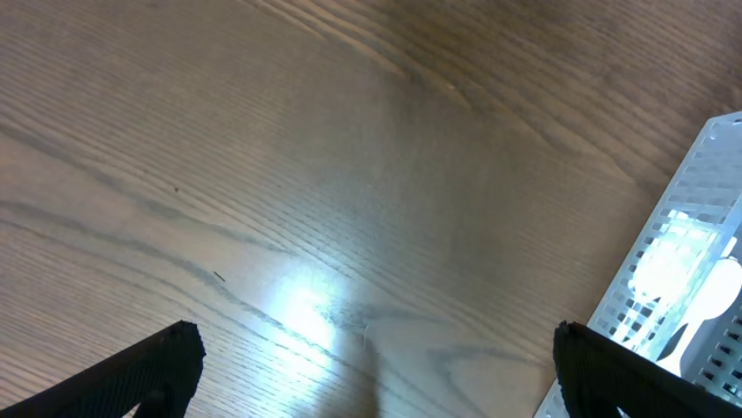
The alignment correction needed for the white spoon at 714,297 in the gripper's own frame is 29.7 centimetres right and 13.9 centimetres down.
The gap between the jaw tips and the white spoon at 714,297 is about 37.8 centimetres.
